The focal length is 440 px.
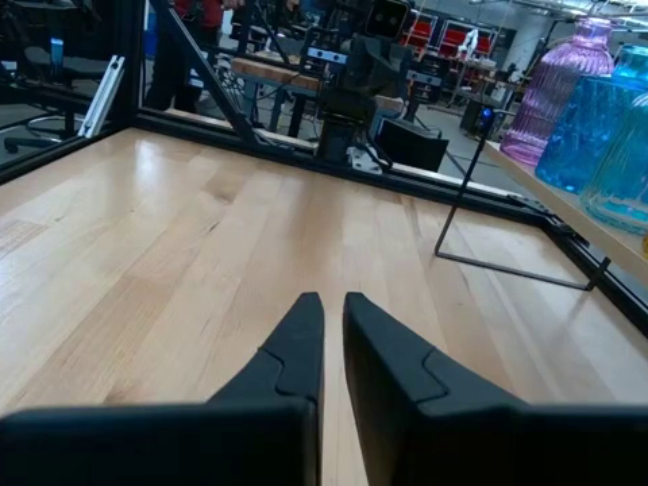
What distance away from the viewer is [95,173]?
519 millimetres

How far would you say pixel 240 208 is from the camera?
0.531 m

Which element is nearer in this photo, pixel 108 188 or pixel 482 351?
pixel 482 351

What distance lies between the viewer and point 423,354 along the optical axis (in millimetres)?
74

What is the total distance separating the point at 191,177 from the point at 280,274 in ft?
0.804

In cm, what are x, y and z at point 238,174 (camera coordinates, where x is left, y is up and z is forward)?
(12.6, 9.9, 62.8)

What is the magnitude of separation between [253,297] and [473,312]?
8.82 inches

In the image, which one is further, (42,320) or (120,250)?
(120,250)

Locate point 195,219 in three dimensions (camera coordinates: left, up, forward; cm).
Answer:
(14.4, 2.6, 47.5)

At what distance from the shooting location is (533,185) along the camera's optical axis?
1.230 feet

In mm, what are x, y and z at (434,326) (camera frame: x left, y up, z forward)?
(-99, -76, 409)

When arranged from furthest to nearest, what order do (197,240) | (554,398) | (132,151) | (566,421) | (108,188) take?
(132,151) → (108,188) → (197,240) → (554,398) → (566,421)

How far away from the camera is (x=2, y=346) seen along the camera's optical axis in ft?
0.838

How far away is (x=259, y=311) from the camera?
1.180ft

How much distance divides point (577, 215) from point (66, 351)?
34.8 centimetres

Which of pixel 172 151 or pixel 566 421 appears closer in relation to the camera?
pixel 566 421

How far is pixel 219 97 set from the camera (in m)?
0.689

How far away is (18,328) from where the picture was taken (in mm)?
271

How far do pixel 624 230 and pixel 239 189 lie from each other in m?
0.427

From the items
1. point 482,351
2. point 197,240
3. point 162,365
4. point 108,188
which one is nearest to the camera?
point 162,365

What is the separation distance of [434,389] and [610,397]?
0.402 meters

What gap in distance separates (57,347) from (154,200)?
0.254 metres

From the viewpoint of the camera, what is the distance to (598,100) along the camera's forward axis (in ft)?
1.092
